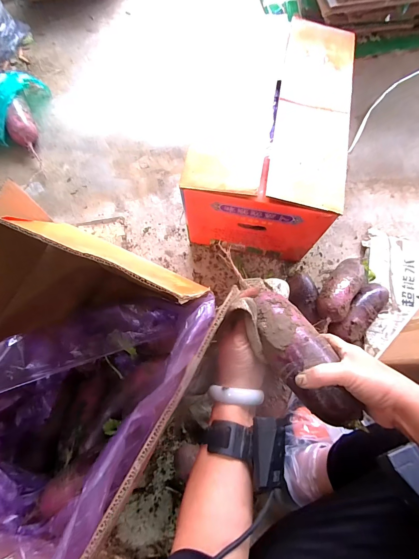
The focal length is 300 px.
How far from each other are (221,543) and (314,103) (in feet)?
2.299

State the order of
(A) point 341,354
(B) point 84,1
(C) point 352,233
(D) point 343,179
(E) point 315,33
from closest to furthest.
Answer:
1. (A) point 341,354
2. (D) point 343,179
3. (E) point 315,33
4. (C) point 352,233
5. (B) point 84,1

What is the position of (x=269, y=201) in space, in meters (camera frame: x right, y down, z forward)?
(0.105, -0.135, 0.518)

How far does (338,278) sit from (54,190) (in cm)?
74.6

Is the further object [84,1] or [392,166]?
[84,1]

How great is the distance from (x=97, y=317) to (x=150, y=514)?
1.363 feet

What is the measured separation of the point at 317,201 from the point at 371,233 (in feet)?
1.058

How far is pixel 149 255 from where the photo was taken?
29.46 inches

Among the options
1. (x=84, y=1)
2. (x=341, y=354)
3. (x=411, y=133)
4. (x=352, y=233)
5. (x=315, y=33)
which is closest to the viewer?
(x=341, y=354)

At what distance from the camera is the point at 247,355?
379mm

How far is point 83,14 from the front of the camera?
3.172 feet

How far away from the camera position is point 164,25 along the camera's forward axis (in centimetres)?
97.0

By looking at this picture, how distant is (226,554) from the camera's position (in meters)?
0.291

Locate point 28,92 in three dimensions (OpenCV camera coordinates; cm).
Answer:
(-53.1, -54.8, 87.2)

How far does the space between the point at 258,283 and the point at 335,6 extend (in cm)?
79.4

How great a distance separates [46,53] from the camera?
3.035 feet

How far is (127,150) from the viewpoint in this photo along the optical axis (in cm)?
83.2

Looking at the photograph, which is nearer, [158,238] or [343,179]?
[343,179]

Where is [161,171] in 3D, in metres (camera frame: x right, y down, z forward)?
(-0.133, -0.297, 0.817)

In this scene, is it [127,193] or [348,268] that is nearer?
[348,268]

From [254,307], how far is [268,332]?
0.125 feet

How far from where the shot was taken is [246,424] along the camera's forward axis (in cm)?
36.3

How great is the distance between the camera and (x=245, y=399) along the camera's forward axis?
0.375m
